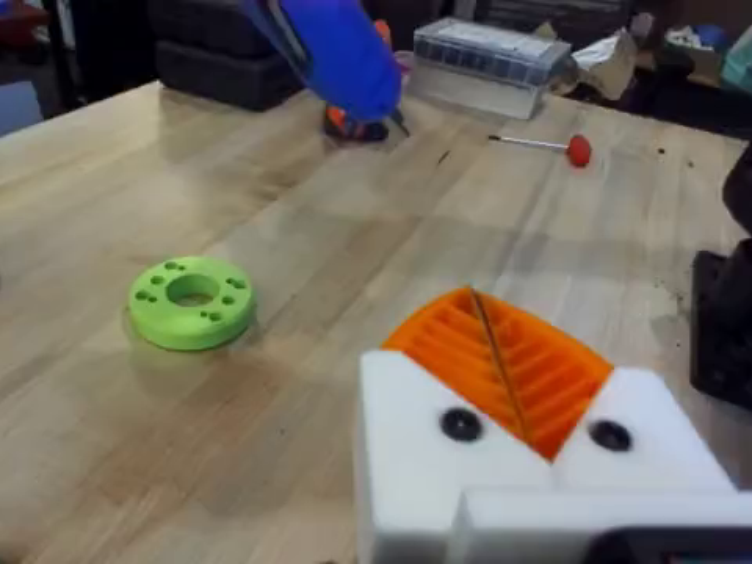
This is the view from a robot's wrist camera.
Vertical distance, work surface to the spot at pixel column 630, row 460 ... 0.214 metres
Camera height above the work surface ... 0.283 metres
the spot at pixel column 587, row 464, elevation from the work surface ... 0.214 metres
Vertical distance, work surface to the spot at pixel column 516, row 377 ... 0.205 metres
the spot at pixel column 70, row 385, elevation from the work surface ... 0.000 metres
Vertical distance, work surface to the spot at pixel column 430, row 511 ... 0.214 metres
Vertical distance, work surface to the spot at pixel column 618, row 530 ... 0.222 metres
